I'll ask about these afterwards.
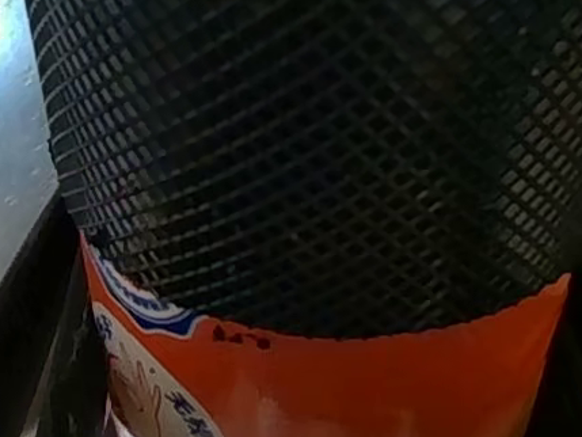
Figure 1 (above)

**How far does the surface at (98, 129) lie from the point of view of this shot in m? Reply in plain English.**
It's roughly 0.07 m from the lens.

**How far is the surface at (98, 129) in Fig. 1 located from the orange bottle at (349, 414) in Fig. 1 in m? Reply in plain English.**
About 0.04 m apart.

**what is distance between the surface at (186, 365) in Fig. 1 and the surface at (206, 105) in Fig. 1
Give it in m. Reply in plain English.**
Approximately 0.03 m.

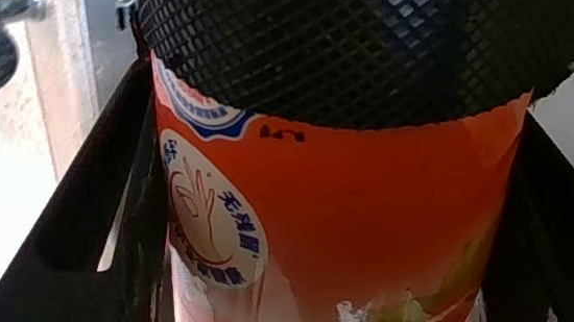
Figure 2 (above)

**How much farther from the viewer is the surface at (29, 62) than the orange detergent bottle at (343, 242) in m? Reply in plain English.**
Looks like 0.43 m.

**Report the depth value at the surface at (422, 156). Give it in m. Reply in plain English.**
Close to 0.08 m.

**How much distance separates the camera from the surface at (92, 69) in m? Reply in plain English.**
Maybe 0.45 m.

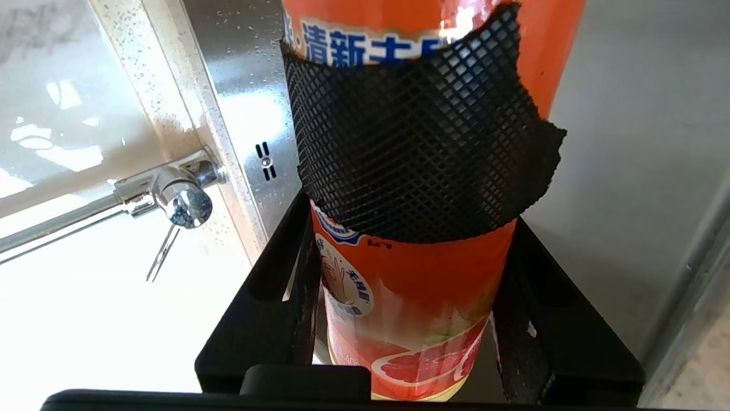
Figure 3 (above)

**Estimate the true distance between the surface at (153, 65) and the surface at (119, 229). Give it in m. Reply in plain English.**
Just about 0.21 m.

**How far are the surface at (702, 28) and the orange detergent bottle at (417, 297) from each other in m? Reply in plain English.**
Roughly 0.29 m in a straight line.

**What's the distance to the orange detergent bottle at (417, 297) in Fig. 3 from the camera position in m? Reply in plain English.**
About 0.09 m from the camera.

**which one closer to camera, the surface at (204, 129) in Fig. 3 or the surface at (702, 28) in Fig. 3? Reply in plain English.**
It looks like the surface at (702, 28) in Fig. 3 is nearer.

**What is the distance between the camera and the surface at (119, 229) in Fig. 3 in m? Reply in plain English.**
Somewhere near 0.47 m.

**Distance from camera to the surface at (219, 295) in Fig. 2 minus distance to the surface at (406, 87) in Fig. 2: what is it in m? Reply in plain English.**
The surface at (219, 295) in Fig. 2 is 0.03 m farther back.

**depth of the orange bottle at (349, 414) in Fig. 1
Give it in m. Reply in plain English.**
Maybe 0.09 m.

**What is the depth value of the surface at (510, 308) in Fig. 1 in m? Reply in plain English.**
The depth is 0.08 m.

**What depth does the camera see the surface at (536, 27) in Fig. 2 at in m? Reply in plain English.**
Looks like 0.08 m.

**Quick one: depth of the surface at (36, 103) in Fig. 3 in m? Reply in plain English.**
Roughly 0.37 m.

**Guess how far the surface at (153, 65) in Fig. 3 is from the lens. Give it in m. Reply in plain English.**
It's roughly 0.41 m from the lens.

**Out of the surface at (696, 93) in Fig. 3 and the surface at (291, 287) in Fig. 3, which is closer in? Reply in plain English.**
That's the surface at (291, 287) in Fig. 3.

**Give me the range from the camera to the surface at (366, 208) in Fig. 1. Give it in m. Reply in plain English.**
Depth: 0.07 m.

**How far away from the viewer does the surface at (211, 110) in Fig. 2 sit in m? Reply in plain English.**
The depth is 0.08 m.

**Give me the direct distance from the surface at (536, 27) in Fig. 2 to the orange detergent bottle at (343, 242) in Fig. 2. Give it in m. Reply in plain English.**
0.03 m

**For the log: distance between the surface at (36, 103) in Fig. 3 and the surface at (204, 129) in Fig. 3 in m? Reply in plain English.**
Looks like 0.16 m.

